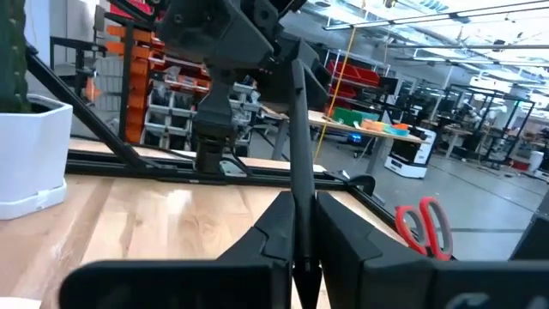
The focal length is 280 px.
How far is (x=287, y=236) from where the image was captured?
0.07m

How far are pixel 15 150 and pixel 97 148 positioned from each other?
0.27m

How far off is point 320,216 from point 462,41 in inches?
239.42

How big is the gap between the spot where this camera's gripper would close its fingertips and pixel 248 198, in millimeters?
464

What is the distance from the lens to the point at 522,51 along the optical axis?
461.2 cm

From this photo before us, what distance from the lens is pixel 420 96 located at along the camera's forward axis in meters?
4.83

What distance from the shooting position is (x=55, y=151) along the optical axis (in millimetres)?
374

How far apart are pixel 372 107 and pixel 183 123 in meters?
3.24

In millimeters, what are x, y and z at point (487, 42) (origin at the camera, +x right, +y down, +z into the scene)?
(3638, -1944, 4703)

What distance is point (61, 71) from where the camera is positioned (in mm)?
3923

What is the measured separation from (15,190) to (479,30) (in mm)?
6183

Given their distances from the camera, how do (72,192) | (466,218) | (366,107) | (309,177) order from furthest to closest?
(366,107), (466,218), (72,192), (309,177)

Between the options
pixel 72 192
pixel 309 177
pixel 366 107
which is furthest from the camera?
pixel 366 107

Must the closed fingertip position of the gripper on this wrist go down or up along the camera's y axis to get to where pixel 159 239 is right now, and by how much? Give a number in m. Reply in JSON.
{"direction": "down", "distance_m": 0.098}

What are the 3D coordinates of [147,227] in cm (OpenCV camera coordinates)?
(-18.7, 10.4, 40.4)

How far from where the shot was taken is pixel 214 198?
0.53 meters

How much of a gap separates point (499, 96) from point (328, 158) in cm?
349.2

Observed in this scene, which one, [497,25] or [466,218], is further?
[497,25]

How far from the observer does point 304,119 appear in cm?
13.6

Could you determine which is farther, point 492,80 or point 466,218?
point 492,80

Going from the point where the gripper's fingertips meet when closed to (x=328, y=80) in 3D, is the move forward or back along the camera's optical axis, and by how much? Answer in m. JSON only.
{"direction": "forward", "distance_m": 0.147}

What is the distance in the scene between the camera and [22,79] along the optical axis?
34.5cm

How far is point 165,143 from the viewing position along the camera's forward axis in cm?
206.3

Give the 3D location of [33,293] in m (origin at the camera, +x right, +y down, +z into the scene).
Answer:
(-0.236, 0.134, 0.268)

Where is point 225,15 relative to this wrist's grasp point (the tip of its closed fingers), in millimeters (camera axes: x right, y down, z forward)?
(-40, -99, 50)

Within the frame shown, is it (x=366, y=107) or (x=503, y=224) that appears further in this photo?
(x=366, y=107)

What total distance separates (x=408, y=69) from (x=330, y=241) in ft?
19.28
